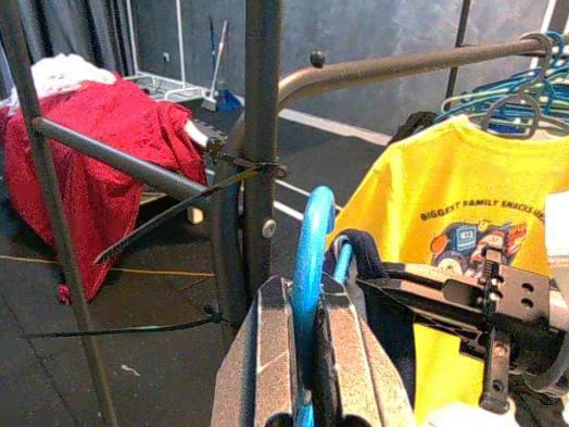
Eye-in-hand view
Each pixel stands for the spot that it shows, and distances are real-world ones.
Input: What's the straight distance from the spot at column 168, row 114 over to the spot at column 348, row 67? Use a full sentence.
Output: The direct distance between the spot at column 168, row 114 and the spot at column 348, row 67 works out to 1.16 metres.
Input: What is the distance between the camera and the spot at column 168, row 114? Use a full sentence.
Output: The estimated depth of the spot at column 168, row 114 from the camera is 1.40 metres.
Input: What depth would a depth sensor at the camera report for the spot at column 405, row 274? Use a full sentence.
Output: The z-distance from the camera to the spot at column 405, row 274 is 0.29 metres.
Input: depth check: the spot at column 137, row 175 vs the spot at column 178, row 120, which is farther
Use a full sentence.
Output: Given the spot at column 137, row 175 and the spot at column 178, row 120, the farther one from the lens is the spot at column 178, row 120.
